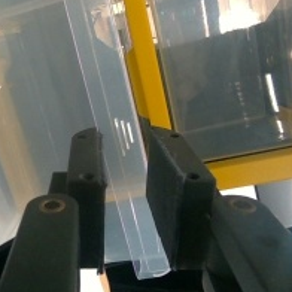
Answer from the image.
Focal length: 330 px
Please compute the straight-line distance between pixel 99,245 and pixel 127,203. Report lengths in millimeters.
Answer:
approx 24 mm
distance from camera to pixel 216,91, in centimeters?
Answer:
Roughly 20.3 cm from the viewpoint.
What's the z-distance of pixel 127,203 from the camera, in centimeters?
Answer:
10.3 cm or so.
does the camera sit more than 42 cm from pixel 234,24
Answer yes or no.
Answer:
No.
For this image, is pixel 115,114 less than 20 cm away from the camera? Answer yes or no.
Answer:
Yes.
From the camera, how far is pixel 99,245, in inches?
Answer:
Around 3.2 in.
